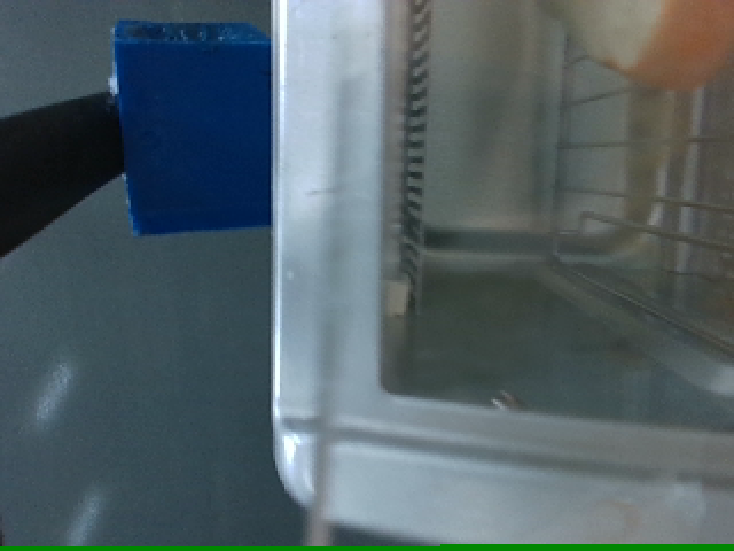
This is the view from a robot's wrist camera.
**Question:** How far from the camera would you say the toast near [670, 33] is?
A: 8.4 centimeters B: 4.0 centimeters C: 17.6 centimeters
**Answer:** C: 17.6 centimeters

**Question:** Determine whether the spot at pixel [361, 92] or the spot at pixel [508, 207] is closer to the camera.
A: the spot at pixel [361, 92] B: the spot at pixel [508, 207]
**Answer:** A: the spot at pixel [361, 92]

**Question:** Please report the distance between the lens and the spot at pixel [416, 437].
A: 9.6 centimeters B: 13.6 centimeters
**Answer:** B: 13.6 centimeters

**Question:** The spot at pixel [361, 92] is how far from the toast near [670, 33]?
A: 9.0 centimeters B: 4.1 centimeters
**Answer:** A: 9.0 centimeters

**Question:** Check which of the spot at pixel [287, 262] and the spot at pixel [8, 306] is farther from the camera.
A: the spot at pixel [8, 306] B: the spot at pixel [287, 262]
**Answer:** A: the spot at pixel [8, 306]

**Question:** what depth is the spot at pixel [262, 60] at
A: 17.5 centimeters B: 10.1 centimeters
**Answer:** A: 17.5 centimeters

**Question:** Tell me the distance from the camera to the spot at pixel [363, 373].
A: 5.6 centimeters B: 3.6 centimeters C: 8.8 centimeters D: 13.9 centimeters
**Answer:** D: 13.9 centimeters

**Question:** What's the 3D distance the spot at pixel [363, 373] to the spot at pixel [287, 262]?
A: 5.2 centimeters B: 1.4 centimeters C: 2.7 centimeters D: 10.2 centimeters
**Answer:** C: 2.7 centimeters

